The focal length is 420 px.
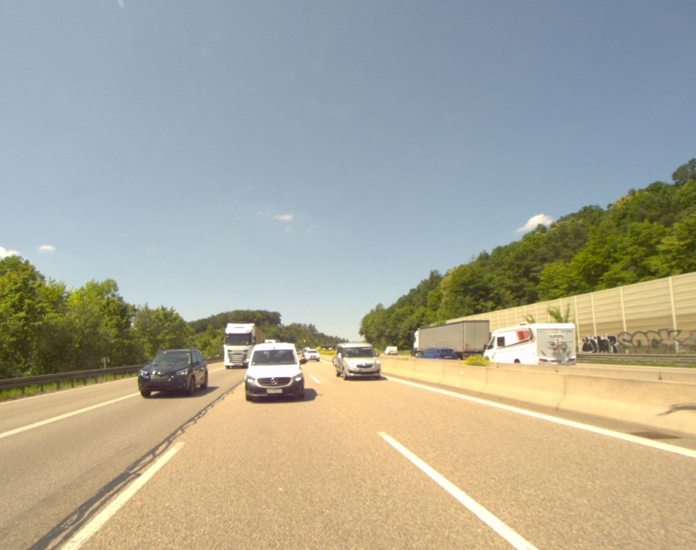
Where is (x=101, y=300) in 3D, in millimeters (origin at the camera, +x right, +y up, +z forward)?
(-26339, -2522, 41755)

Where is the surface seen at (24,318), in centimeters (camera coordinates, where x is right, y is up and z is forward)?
(-2077, -258, 2419)

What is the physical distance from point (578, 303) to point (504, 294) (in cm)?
3559

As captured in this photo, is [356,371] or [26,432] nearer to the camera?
[26,432]

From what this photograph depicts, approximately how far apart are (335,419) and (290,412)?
5.21ft

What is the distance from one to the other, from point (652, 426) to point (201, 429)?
26.9 ft

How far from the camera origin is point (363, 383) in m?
18.8

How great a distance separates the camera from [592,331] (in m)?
23.2

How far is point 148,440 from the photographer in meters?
7.25

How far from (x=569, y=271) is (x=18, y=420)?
61040 millimetres

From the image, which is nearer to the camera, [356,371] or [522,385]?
[522,385]

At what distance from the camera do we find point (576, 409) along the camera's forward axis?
30.8 feet

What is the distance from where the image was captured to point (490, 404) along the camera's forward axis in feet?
38.8

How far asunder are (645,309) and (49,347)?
148 ft

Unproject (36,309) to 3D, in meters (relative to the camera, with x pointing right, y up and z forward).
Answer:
(-21.35, -2.16, 26.01)

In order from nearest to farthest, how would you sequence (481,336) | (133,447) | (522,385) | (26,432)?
1. (133,447)
2. (26,432)
3. (522,385)
4. (481,336)

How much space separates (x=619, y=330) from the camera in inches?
1448

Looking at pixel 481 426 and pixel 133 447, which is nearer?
pixel 133 447

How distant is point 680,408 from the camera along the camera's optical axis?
7323 mm

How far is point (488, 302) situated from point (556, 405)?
2520 inches

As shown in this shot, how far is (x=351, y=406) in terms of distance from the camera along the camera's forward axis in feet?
37.8

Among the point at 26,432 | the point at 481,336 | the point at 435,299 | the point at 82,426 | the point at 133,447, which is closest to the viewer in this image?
the point at 133,447

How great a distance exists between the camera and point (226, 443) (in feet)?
22.9
